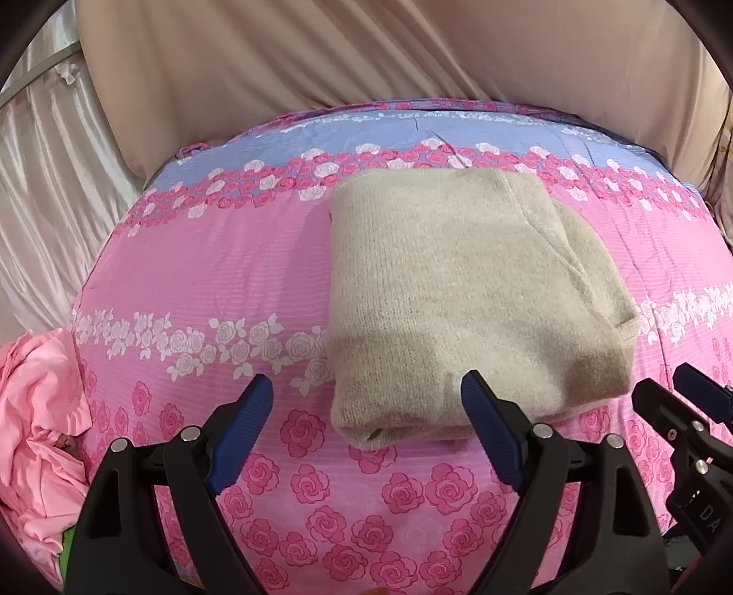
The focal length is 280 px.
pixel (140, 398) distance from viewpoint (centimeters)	22.4
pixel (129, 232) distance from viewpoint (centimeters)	40.2
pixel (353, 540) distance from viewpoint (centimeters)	15.2
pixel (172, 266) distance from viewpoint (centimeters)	32.1
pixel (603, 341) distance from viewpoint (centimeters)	13.6
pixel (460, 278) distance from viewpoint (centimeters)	17.4
